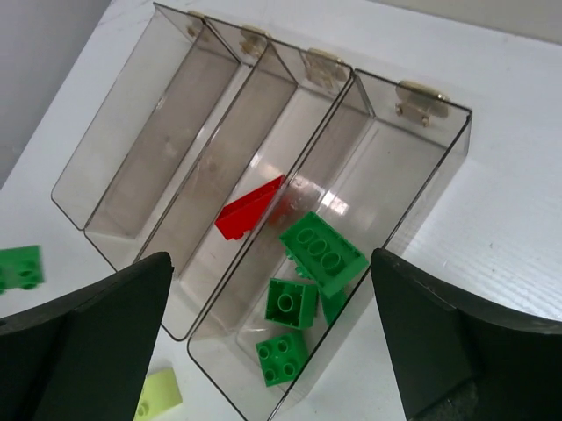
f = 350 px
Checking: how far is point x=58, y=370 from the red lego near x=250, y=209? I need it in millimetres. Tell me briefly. Estimated: 205 mm.
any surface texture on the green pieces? Yes, they have round raised studs.
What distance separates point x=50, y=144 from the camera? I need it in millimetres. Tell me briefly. Roughly 489 mm from the viewpoint.
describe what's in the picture Two dark gripper fingers over a row of clear plastic bins on a white surface, with a red brick in one bin, several green ones in another, and a yellowish and a green piece outside them.
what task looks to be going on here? sorting toy bricks into bins
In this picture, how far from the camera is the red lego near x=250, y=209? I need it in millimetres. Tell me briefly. Looks like 274 mm.
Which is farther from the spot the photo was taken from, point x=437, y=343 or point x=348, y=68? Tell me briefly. Point x=348, y=68 sits farther back.
